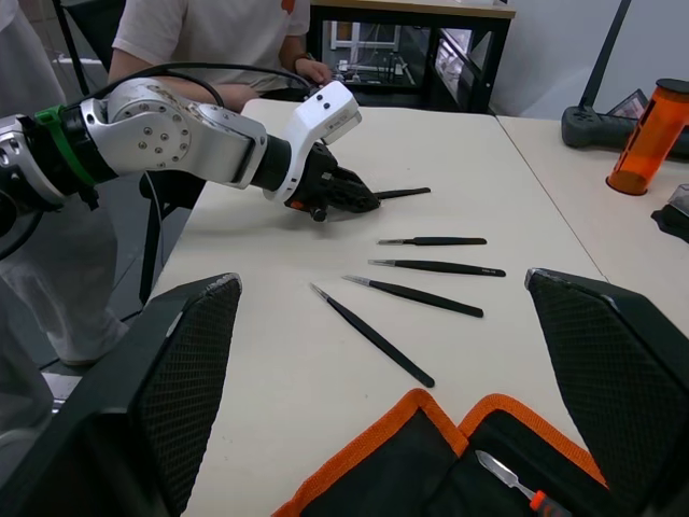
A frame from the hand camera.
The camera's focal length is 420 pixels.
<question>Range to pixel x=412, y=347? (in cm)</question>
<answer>30.8 cm</answer>
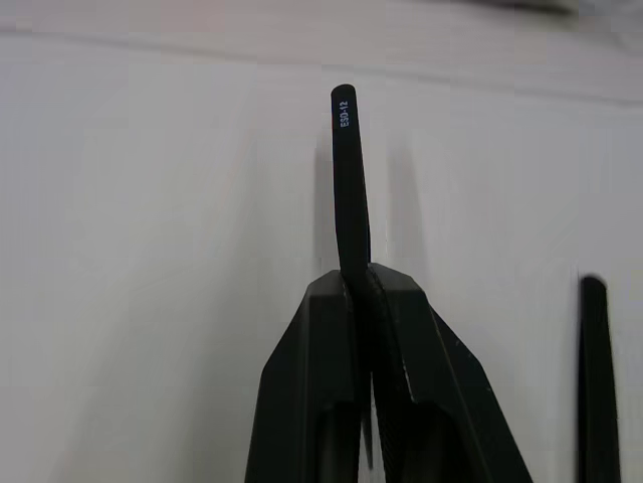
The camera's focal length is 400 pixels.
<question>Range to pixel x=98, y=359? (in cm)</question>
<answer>11.7 cm</answer>
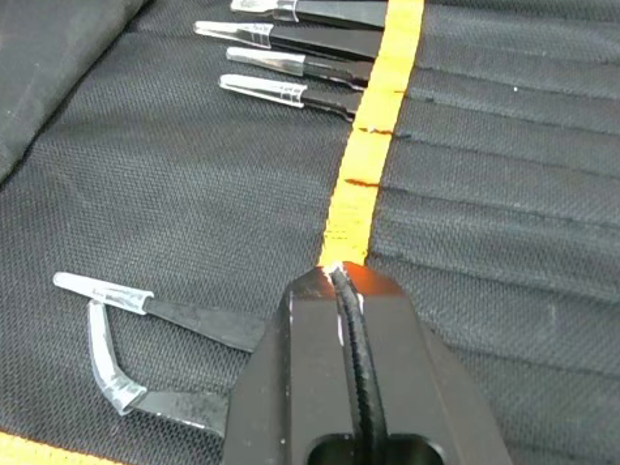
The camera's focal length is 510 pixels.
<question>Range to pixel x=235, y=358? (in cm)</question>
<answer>9.9 cm</answer>
